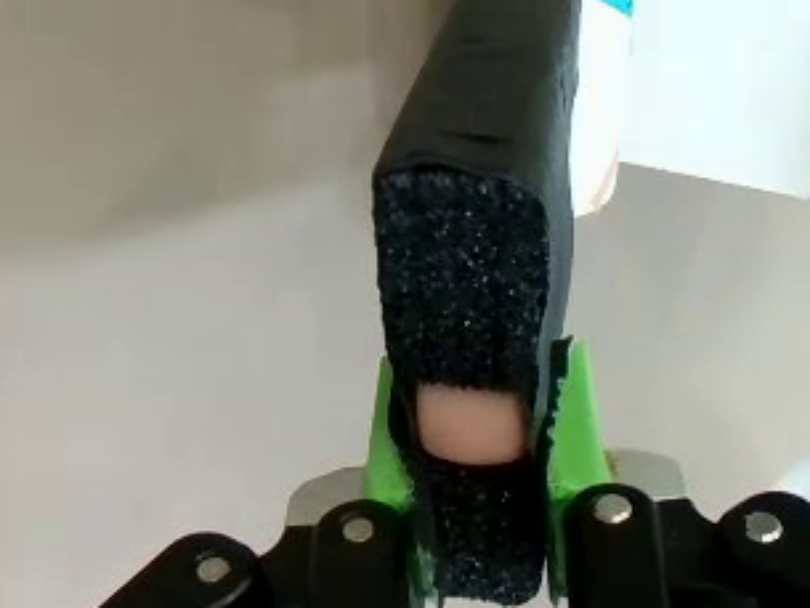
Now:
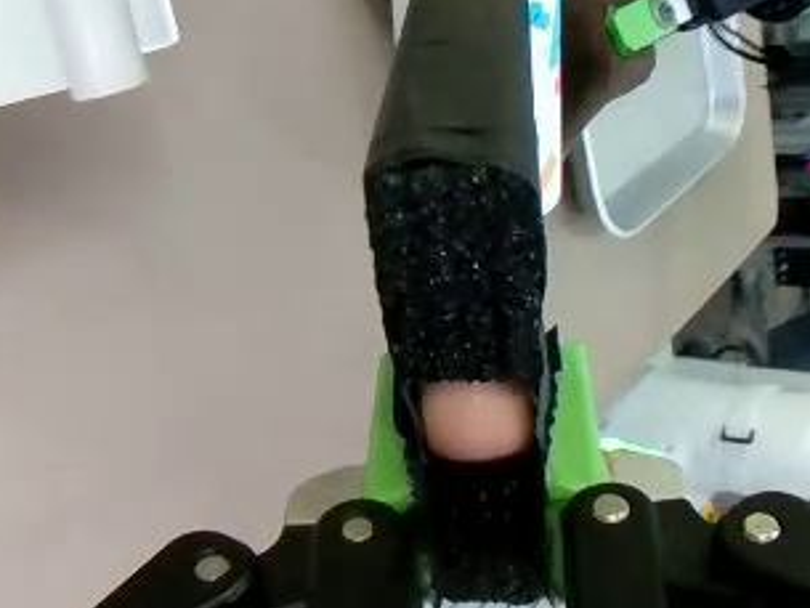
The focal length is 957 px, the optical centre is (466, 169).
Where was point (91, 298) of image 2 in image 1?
[614, 326]
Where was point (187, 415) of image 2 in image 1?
[611, 436]
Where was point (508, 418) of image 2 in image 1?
moved
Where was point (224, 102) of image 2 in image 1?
hidden
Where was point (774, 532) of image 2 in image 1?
on the gripper
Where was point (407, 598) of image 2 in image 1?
on the gripper
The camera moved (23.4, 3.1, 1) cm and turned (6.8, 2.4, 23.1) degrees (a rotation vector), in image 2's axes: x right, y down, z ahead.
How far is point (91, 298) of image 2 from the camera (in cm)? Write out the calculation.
Match in image 1: (614, 326)
Lens distortion: too large to triangulate
Estimated depth ≈ 38.0 cm
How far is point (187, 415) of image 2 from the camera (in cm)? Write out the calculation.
Match in image 1: (611, 436)
Lens distortion: too large to triangulate
Estimated depth ≈ 41.8 cm
